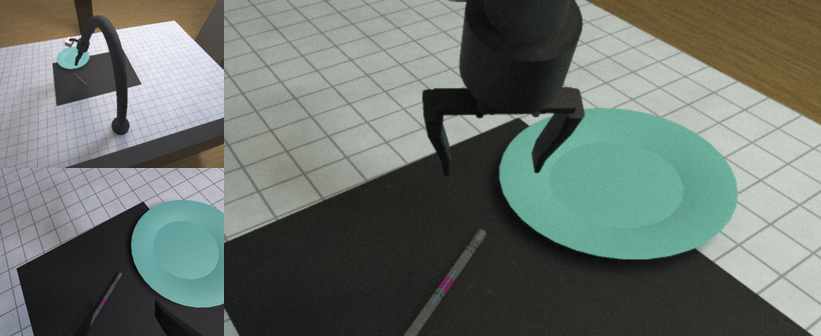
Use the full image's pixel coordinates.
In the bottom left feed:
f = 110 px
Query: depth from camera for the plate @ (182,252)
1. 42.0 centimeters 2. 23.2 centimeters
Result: 2
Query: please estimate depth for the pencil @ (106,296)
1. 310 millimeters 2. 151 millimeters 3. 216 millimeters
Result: 3
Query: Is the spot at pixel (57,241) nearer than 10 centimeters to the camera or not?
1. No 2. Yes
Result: 1
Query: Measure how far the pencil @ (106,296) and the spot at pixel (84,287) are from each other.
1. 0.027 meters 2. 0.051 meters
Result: 2
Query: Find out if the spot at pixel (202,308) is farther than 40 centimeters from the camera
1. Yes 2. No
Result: 2
